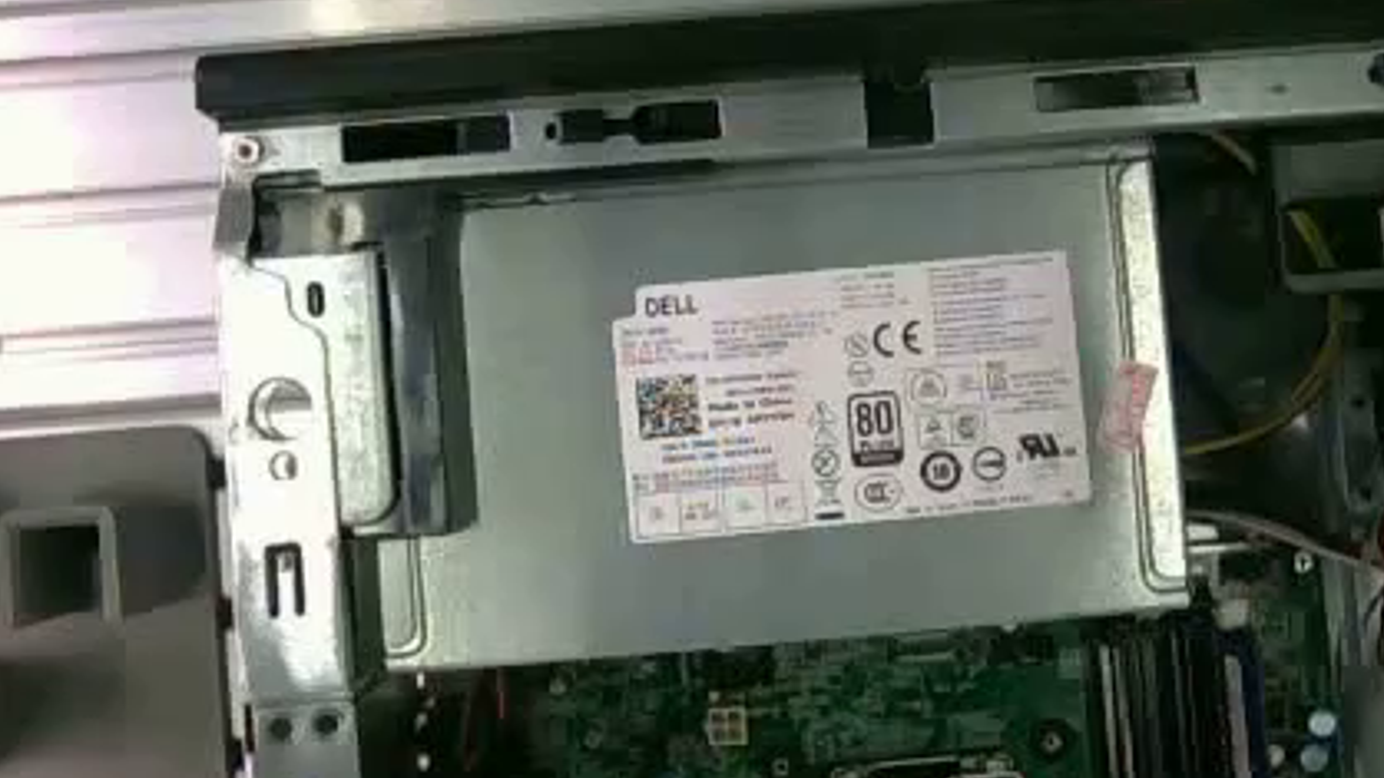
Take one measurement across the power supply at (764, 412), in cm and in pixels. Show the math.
Physical size ≈ 7.8 cm
Edges: (744, 169), (783, 637)
Size in the image = sqrt((783 - 744)^2 + (637 - 169)^2) = 470 px
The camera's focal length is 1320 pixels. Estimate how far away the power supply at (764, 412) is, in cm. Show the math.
Distance = focal length * physical size / size in the image = 1320 * 7.8 / 470 = 21.9 cm
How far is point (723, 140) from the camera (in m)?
0.212
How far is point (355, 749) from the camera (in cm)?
20.4
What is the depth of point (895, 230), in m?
0.221
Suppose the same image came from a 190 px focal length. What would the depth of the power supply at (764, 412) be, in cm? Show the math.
Distance = focal length * physical size / size in the image = 190 * 7.8 / 470 = 3.2 cm
